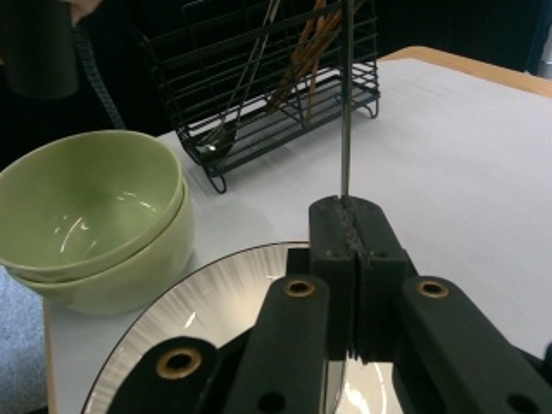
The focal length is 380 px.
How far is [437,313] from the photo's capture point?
61 millimetres

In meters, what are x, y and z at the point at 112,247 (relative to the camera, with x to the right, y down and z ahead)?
(-0.122, 0.031, 0.294)

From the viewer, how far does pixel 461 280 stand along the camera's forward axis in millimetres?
235

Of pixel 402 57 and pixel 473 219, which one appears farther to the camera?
pixel 402 57

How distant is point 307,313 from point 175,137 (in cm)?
44.1

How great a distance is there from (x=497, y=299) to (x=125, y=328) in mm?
243

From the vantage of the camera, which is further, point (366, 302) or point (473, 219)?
point (473, 219)

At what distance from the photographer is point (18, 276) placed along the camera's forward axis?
225mm

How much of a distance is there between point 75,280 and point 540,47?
2033mm

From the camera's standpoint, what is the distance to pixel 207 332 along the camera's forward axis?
23.1 centimetres

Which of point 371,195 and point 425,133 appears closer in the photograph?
point 371,195

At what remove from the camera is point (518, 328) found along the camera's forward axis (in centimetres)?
20.2

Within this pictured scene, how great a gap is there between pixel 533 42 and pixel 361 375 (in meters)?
1.426

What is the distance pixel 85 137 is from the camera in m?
0.290

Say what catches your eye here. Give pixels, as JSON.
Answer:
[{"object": "thin handle", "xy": [345, 111]}]

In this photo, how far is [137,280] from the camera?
0.770 feet

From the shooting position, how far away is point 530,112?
1.183 feet

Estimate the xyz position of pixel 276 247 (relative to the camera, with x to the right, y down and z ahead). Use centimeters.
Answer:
(0.1, 2.6, 23.8)
